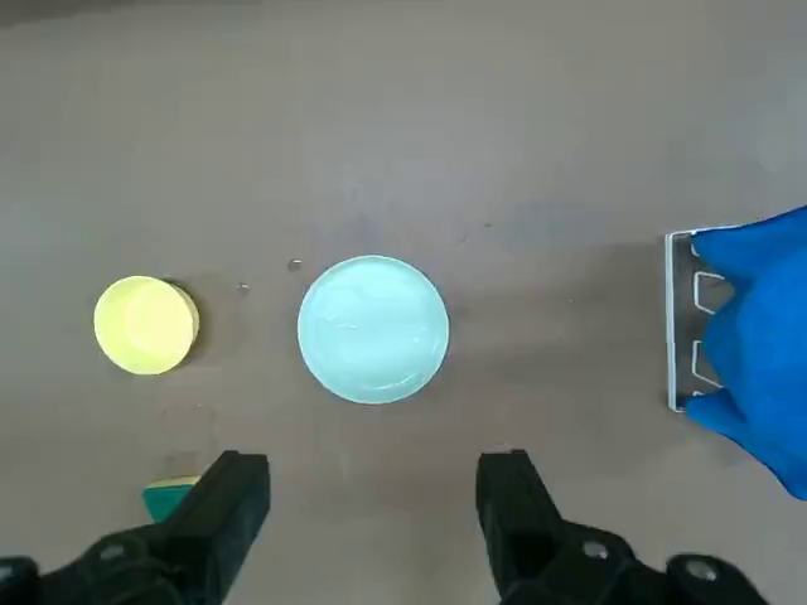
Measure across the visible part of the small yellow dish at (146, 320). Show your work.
Real span ≈ 11.3 cm
Edges: (122, 367), (165, 282)
Apparent span = √((165 - 122)² + (367 - 282)²) = 95 px
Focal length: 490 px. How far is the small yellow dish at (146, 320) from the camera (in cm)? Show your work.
Depth = focal length · real span / apparent span = 490 · 11.3 / 95 = 58.3 cm
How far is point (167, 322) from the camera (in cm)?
61.0
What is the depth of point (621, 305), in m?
0.602
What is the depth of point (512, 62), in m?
0.563
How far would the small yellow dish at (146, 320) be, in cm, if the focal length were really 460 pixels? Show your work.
Depth = focal length · real span / apparent span = 460 · 11.3 / 95 = 54.7 cm
